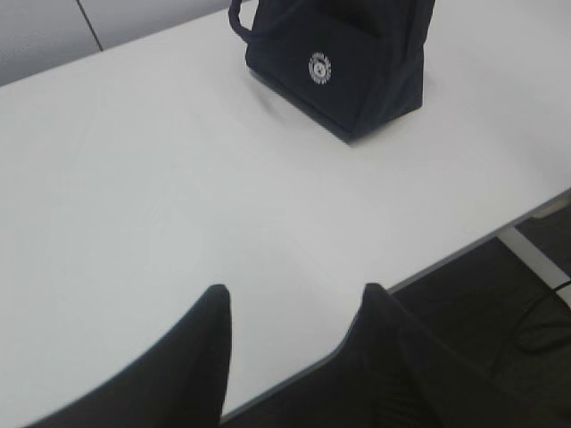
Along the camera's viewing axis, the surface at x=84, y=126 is 22.7 inches out.
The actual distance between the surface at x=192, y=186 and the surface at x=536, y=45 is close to 19.0 inches.
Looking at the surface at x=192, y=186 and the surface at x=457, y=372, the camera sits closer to the surface at x=457, y=372.
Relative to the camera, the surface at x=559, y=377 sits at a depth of 36.9 inches.
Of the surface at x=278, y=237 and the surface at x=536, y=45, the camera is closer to the surface at x=278, y=237.
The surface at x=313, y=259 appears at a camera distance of 16.4 inches.
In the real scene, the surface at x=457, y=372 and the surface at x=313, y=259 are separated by 13.4 inches, point to point.
